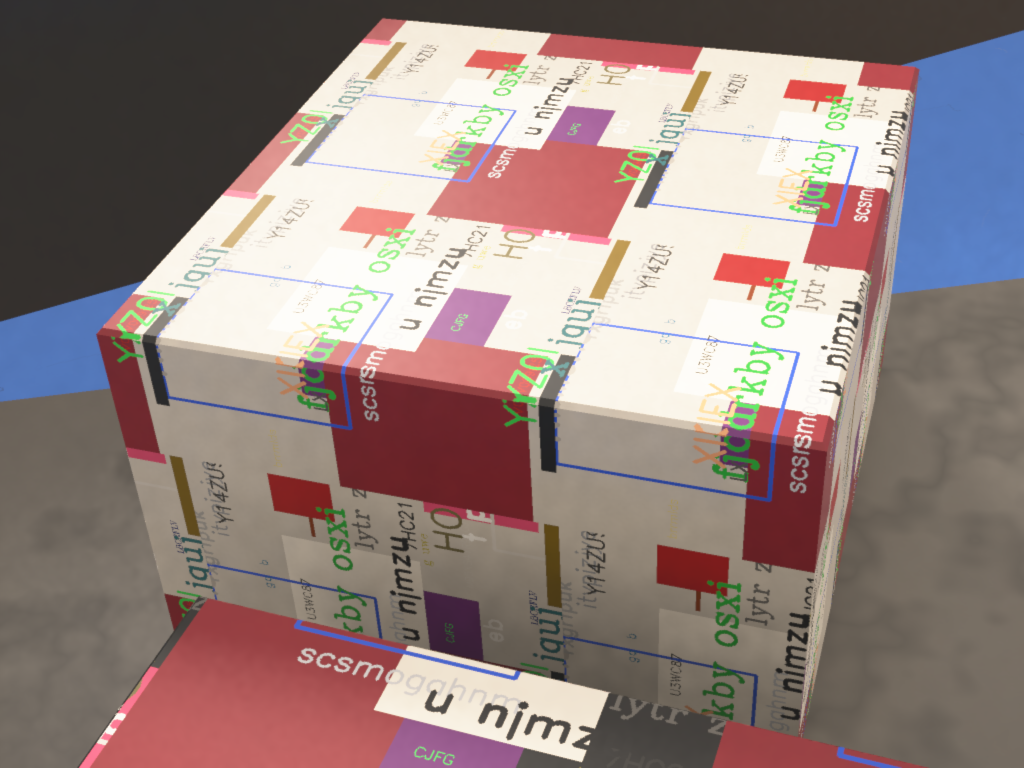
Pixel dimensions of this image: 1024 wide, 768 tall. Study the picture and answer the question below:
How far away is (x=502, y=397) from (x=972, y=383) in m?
0.148

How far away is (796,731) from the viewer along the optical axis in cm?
23.3

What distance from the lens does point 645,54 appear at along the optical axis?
11.62 inches

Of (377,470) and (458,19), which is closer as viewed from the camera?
(377,470)

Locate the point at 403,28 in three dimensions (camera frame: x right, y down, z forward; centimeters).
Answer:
(-2.2, -7.3, 31.0)

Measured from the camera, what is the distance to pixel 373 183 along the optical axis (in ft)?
0.853

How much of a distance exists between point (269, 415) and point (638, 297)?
0.058m

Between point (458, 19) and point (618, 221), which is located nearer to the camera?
point (618, 221)

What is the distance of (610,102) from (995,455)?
10.5 cm

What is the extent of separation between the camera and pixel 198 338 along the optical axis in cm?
22.5

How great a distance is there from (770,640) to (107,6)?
14.68 inches

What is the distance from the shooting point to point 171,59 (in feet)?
1.736

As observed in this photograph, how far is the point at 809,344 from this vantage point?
0.712 ft

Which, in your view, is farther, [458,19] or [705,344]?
[458,19]

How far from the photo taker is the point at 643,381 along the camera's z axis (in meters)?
0.212

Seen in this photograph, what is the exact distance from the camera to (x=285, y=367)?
0.221 meters

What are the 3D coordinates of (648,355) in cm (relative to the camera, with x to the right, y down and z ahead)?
(2.0, -0.4, 21.7)
